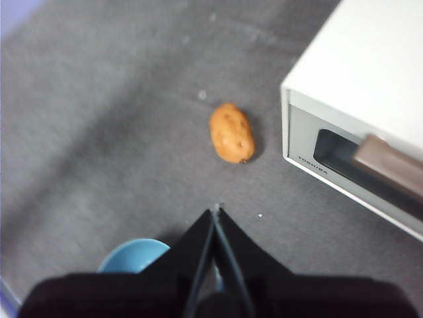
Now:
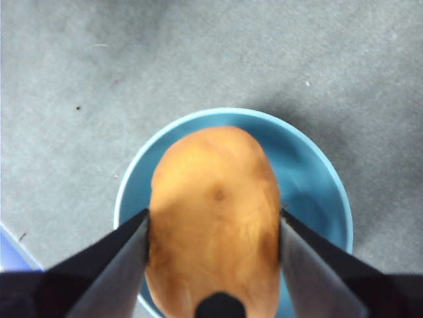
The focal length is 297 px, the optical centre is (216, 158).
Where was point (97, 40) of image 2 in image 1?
[90, 210]
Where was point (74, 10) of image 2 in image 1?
[79, 197]
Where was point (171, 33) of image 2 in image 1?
[124, 204]
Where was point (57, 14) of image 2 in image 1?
[71, 200]
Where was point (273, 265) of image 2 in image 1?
moved
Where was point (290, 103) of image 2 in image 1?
[177, 231]
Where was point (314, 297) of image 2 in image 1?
on the gripper
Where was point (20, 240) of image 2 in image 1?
out of view
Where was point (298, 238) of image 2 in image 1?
on the gripper
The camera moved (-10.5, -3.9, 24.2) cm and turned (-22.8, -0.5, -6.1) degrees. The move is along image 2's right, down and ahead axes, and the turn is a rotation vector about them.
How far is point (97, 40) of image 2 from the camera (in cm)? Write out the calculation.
Same point in image 1: (90, 210)
Lens distortion: small
Corrected for the turn = (90, 210) rotated by (22.8, 0.5, 6.1) degrees = (92, 76)
Parallax in y = 76 - 40 = 36 px
Pixels from centre = 76 - 158 = -82 px
Depth = (focal length · move down - pixels from centre · move ahead) / parallax = (297 · (-3.9) - (-82) · 24.2) / 36 = (-1158.3 - (-1984.4)) / 36 = 826.1 / 36 = 22.9 cm
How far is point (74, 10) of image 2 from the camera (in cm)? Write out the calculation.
Same point in image 1: (79, 197)
Lens distortion: small
Corrected for the turn = (79, 197) rotated by (22.8, 0.5, 6.1) degrees = (80, 61)
Parallax in y = 61 - 10 = 51 px
Pixels from centre = 61 - 158 = -97 px
Depth = (focal length · move down - pixels from centre · move ahead) / parallax = (297 · (-3.9) - (-97) · 24.2) / 51 = (-1158.3 - (-2347.4)) / 51 = 1189.1 / 51 = 23.3 cm
